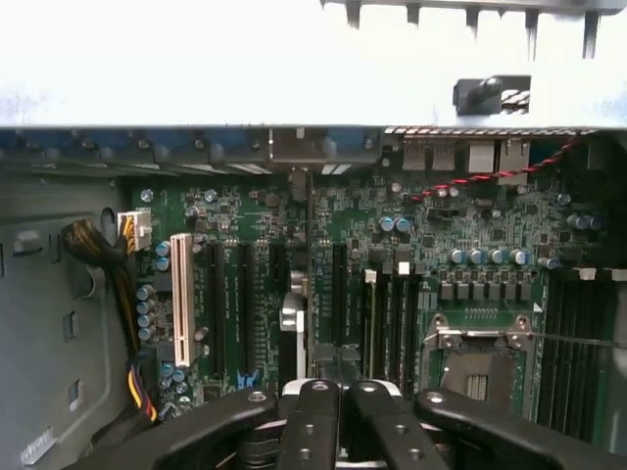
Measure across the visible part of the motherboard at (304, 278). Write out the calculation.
Real size ≈ 27.4 cm
Opposite edges: (137, 278), (548, 279)
Size in the image = √((548 - 137)² + (279 - 278)²) = 411 px
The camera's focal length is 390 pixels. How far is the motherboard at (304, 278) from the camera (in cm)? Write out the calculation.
Distance = focal length × real size / size in the image = 390 × 27.4 / 411 = 26.0 cm
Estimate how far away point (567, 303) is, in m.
0.25
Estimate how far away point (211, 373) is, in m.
0.26
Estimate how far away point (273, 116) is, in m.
0.10
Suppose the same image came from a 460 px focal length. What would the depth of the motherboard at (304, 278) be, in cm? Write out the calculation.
Distance = focal length × real size / size in the image = 460 × 27.4 / 411 = 30.7 cm
